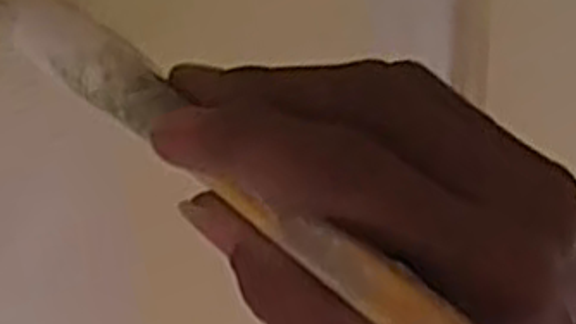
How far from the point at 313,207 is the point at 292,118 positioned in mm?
23

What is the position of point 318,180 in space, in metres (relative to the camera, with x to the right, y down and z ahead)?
(0.007, 0.004, 0.248)

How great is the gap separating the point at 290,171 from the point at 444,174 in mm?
34

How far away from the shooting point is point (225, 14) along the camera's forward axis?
466mm

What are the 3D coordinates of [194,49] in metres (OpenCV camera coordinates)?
(-0.039, -0.046, 0.466)

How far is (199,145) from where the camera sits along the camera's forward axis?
0.848 feet

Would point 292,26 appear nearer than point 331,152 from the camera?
No

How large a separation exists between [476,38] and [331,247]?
0.28 metres

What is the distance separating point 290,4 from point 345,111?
0.21m

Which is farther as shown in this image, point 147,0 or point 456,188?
point 147,0

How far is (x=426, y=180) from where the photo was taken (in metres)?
0.25

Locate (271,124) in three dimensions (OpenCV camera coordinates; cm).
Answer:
(-0.4, -0.8, 25.6)

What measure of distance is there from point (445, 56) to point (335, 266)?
265 mm

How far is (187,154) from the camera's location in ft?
0.85

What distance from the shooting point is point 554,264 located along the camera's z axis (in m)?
0.25

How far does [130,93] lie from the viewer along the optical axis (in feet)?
0.89

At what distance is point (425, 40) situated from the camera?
47.8cm

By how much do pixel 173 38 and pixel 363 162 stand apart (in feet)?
0.75

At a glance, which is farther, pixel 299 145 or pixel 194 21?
pixel 194 21

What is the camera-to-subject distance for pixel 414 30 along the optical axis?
475mm

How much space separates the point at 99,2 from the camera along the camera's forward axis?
466mm
